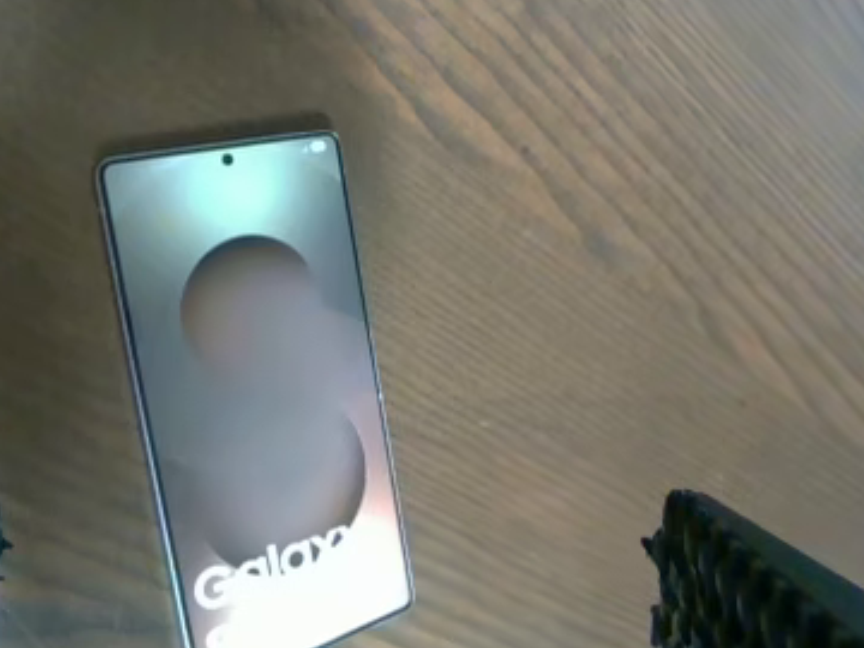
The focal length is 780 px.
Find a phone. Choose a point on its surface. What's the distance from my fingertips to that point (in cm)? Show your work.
Where the fingertips would meet: pixel (336, 534), depth ≈ 9.5 cm
Phone: pixel (229, 229), depth ≈ 23.0 cm
Forward = object depth − fingertip depth = 23.0 − 9.5 = 13.5 cm
Right of the fingertips ≈ -3.3 cm
Down from the fingertips ≈ -4.2 cm
Straight-line distance = √(forward² + right² + down²) = √(13.5² + (-3.3)² + (-4.2)²) = 14.5 cm
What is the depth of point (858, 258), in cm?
42.1
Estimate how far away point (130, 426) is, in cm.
22.7
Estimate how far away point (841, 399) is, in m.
0.411
